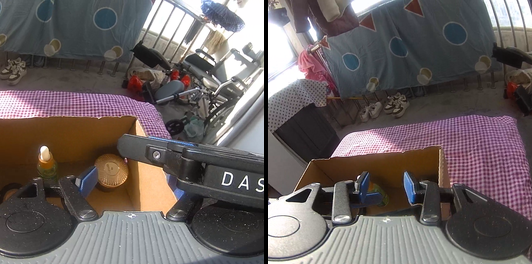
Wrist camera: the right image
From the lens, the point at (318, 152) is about 45 in away.
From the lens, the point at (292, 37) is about 52 in away.
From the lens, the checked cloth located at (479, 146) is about 12 in away.
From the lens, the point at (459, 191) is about 3 in away.
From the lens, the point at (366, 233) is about 2 in away.
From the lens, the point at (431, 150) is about 8 in away.
